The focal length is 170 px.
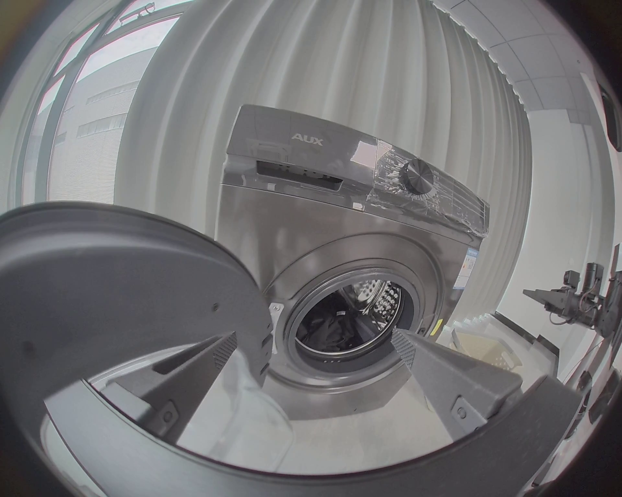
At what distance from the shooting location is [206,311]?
0.109m

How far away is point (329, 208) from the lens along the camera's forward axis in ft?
0.781

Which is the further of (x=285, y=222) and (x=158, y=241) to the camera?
(x=285, y=222)

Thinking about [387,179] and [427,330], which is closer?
[387,179]

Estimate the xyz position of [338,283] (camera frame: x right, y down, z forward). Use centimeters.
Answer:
(4.8, 6.1, 28.4)

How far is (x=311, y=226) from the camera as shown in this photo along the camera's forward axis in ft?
0.803

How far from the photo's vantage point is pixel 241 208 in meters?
0.223

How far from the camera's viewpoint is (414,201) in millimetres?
246

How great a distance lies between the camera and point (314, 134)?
20.6 centimetres

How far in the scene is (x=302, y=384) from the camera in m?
0.363

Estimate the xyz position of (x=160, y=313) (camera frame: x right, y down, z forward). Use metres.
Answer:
(-0.086, 0.038, 0.073)

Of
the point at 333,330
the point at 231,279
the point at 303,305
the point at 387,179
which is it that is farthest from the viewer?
the point at 333,330

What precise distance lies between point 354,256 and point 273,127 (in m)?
0.229

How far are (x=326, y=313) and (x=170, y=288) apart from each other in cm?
47.9

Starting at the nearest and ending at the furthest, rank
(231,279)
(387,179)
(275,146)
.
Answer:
1. (231,279)
2. (275,146)
3. (387,179)

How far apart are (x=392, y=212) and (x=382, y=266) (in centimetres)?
9.9

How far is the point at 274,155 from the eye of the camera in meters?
0.200

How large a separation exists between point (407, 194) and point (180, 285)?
30.1cm

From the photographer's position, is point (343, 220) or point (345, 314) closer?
point (343, 220)

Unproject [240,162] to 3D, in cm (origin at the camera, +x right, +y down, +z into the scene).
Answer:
(-9.4, -11.6, 20.2)

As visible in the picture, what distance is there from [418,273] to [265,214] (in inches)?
12.24

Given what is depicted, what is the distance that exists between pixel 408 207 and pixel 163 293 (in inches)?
12.39

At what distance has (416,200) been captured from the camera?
24.5cm
